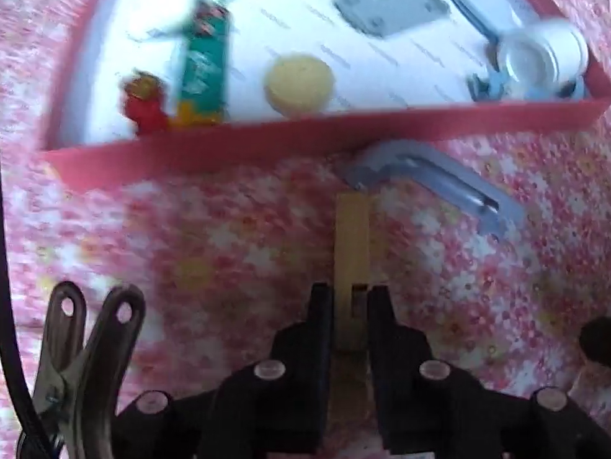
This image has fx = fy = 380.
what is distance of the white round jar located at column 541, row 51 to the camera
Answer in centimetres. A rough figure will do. Somewhere near 16 cm.
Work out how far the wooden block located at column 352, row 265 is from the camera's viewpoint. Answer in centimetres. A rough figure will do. The depth is 13 cm.
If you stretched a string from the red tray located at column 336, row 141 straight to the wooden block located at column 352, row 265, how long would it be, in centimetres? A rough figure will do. Roughly 5 cm in a straight line.
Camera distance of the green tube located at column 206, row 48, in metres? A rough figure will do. 0.16 m.
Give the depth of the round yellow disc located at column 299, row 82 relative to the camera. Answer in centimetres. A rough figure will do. 16 cm, roughly.
